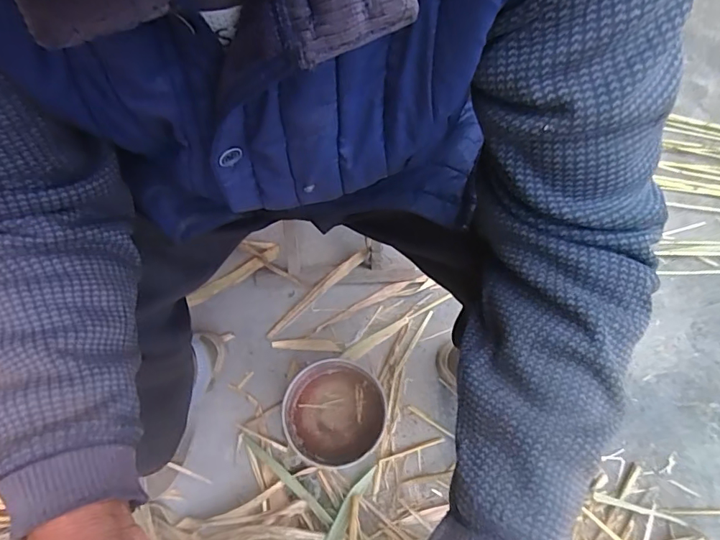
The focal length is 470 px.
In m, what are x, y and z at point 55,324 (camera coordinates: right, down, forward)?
(-0.190, 0.034, 0.293)

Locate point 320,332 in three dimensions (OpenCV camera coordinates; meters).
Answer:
(-0.072, 0.114, 0.852)

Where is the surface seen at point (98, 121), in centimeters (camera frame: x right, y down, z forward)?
(-14.8, -8.4, 26.5)

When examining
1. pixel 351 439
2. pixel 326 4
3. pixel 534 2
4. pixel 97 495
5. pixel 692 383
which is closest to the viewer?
pixel 326 4

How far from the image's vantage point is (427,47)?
0.220 metres

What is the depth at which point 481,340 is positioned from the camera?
0.325 meters

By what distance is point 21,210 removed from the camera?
0.299m

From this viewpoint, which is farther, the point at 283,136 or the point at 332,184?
the point at 332,184

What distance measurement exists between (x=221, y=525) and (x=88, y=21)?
0.731 meters

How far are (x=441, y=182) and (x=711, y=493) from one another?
2.319 ft

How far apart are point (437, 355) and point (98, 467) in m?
0.637

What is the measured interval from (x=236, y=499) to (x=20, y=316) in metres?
0.558

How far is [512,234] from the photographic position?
0.302m

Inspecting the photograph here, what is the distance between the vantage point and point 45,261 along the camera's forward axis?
1.009 ft

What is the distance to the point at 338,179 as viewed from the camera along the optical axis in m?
0.304

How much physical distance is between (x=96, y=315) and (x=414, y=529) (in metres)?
0.595

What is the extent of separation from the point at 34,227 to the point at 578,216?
34.1 centimetres

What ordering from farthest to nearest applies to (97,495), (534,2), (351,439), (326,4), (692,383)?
(692,383) → (351,439) → (97,495) → (534,2) → (326,4)

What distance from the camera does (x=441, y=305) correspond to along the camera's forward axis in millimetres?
861

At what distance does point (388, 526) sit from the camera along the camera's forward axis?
716 mm

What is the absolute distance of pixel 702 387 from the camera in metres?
0.817

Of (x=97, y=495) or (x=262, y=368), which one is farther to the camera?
(x=262, y=368)
